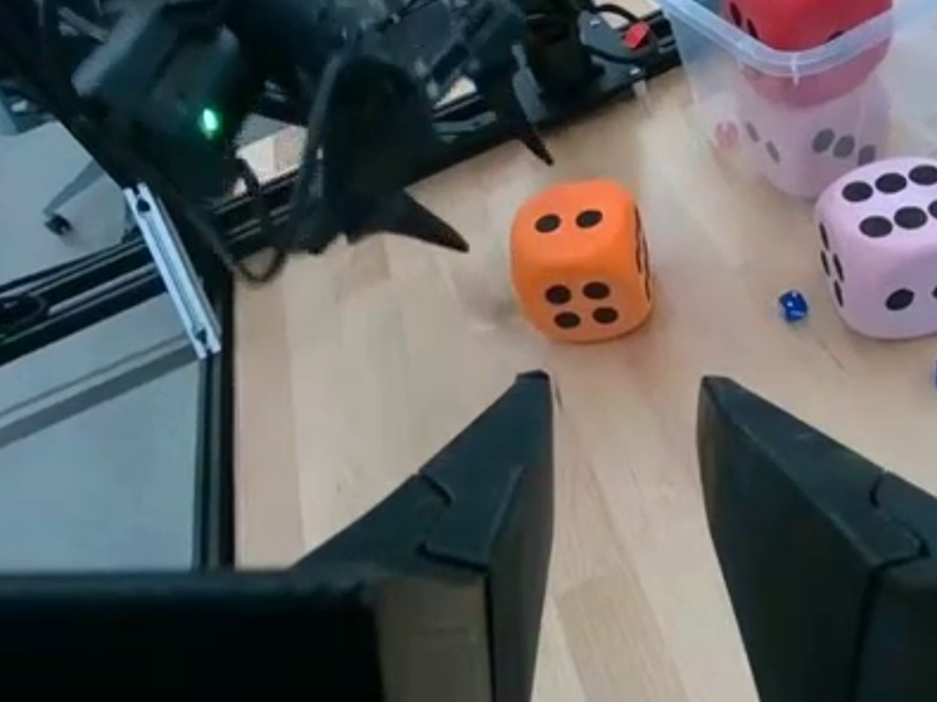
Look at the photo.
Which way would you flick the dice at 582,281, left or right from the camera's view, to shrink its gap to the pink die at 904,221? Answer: right
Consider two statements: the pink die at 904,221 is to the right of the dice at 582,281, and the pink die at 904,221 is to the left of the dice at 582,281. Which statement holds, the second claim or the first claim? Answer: the first claim
